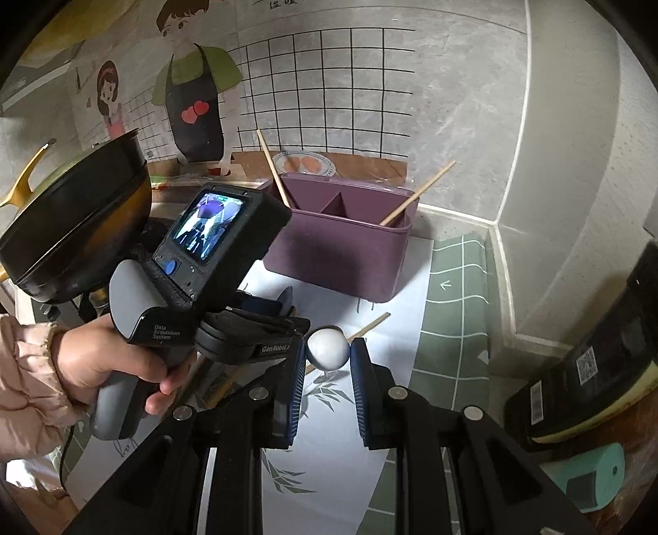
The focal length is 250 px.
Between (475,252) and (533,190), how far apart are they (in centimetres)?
12.3

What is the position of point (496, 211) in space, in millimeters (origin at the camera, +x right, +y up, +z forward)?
(241, 97, 296)

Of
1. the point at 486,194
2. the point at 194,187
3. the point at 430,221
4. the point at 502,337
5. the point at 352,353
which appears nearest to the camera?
the point at 352,353

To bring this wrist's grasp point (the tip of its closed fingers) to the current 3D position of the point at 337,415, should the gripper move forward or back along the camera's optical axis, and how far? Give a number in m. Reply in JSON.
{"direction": "forward", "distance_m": 0.074}

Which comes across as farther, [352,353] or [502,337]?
[502,337]

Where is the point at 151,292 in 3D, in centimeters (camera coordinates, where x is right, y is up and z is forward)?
(-9.2, -0.7, 10.9)

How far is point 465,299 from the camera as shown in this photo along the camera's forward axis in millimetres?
262

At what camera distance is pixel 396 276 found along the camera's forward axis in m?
0.264

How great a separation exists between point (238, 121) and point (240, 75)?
0.278 feet

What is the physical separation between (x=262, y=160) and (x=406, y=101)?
253mm

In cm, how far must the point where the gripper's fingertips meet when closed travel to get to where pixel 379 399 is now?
5.9

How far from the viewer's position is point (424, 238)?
364 mm

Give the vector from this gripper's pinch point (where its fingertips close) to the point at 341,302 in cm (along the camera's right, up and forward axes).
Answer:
(1.5, 0.9, 16.4)

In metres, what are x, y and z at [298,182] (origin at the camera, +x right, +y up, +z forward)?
(-0.038, 0.124, 0.309)

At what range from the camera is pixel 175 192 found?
510 mm

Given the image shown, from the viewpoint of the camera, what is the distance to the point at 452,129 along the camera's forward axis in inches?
9.81

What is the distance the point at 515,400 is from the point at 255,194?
27.8 centimetres

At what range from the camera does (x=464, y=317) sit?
0.815ft

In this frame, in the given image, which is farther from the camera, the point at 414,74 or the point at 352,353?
the point at 414,74

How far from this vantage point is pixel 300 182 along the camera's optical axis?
30.7cm

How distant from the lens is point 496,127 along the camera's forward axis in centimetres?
22.0

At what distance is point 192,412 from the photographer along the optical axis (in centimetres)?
6.2

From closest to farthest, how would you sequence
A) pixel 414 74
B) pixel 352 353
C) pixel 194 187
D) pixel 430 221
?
pixel 352 353 → pixel 414 74 → pixel 430 221 → pixel 194 187

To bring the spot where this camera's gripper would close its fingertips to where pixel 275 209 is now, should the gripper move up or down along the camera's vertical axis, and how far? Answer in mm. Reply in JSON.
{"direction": "up", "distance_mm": 77}

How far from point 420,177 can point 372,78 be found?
0.498 ft

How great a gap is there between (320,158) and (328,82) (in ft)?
0.396

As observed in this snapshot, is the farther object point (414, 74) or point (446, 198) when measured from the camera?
point (446, 198)
